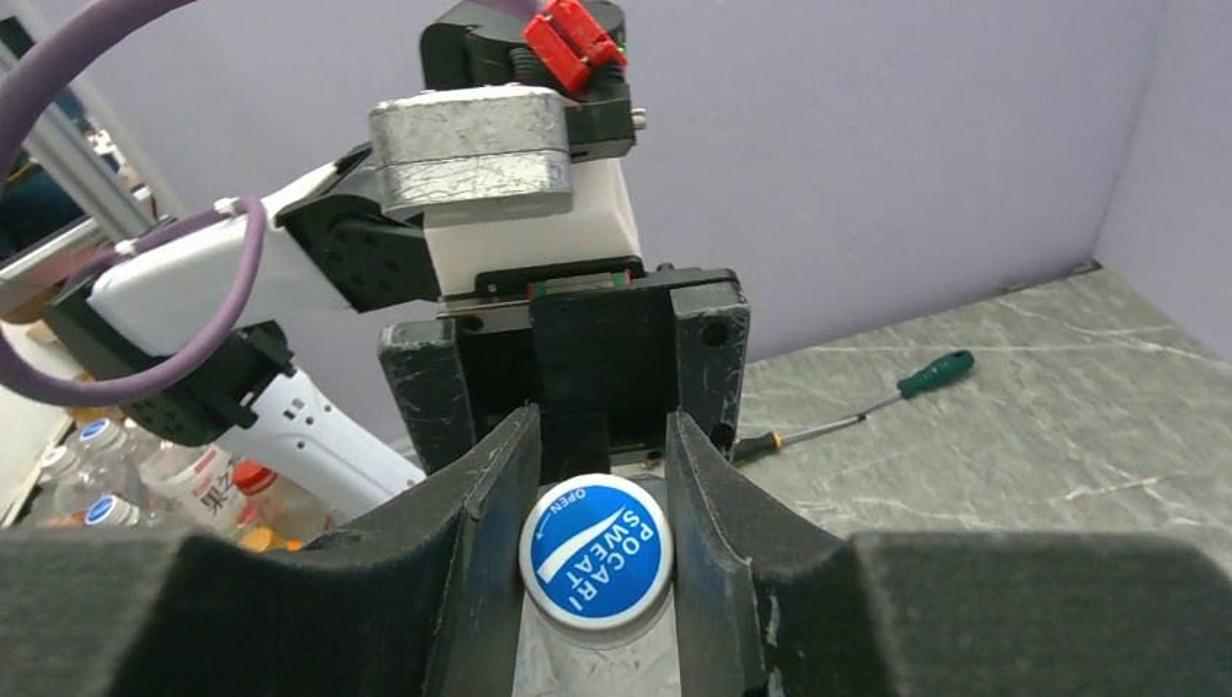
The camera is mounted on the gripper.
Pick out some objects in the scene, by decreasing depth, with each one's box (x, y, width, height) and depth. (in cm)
- black handle screwdriver: [732, 350, 243, 115], 68.4 cm
- green handle screwdriver: [856, 350, 119, 65], 68.4 cm

